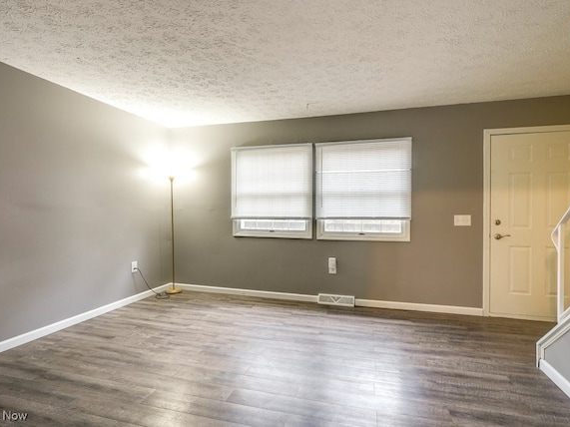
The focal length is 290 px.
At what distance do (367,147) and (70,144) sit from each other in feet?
11.1

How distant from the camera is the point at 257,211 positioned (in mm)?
4112

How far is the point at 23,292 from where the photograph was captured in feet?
8.94

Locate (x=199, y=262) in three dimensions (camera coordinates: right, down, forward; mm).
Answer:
(-1308, 756, 4422)

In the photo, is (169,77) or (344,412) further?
(169,77)

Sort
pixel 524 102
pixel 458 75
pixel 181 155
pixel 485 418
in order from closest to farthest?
pixel 485 418
pixel 458 75
pixel 524 102
pixel 181 155

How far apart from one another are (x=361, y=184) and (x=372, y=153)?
0.41 m

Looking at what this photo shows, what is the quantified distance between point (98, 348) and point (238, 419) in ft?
5.48

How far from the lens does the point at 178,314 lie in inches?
137

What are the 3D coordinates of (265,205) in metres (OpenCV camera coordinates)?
(-0.28, -0.12, 4.08)

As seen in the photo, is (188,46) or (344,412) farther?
(188,46)

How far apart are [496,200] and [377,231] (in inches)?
54.2

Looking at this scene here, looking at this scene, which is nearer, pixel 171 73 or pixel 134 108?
pixel 171 73

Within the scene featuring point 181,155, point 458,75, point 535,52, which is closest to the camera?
point 535,52

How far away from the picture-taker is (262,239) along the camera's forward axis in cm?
414

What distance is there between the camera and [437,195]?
11.3 ft

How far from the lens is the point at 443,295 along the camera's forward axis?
3.47 m

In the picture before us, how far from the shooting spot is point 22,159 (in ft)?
8.87

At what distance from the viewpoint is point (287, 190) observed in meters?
3.97

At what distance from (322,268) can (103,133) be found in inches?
126

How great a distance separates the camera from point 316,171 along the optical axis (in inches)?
151

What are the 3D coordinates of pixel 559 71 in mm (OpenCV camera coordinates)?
(2484, -1286, 2540)

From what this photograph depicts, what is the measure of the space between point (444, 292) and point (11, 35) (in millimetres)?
4732
